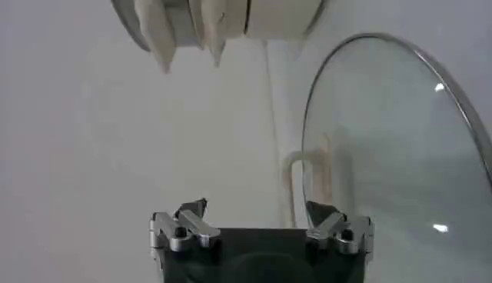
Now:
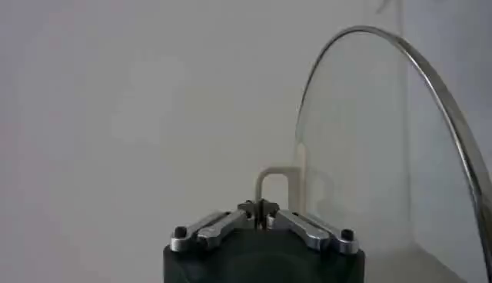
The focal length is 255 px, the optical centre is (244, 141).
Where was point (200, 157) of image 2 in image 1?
[78, 198]
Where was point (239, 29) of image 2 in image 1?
[123, 80]
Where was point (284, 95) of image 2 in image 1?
[162, 138]
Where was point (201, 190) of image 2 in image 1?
[77, 232]
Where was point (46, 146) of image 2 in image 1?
out of view
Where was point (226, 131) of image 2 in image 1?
[106, 172]
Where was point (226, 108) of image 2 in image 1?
[107, 149]
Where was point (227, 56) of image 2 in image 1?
[111, 103]
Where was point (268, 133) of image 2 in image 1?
[148, 173]
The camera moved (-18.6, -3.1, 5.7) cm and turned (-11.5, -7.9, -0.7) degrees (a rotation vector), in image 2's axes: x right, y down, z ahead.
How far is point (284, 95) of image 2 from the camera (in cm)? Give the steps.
Match in image 1: (162, 138)
Lens distortion: small
Corrected for the turn = (162, 138) rotated by (11.5, 7.9, 0.7) degrees = (198, 86)
Disparity in x = 198 - 284 = -86 px
Pixels from centre = 198 - 244 = -46 px
Depth = (focal length * move right - pixels from centre * move ahead) / disparity = (255 * (-18.6) - (-46) * 5.7) / (-86) = (-4743 - (-262.2)) / (-86) = -4480.8 / (-86) = 52.1 cm
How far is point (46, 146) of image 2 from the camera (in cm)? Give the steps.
Match in image 1: out of view, so can't triangulate
Depth: about 55.6 cm
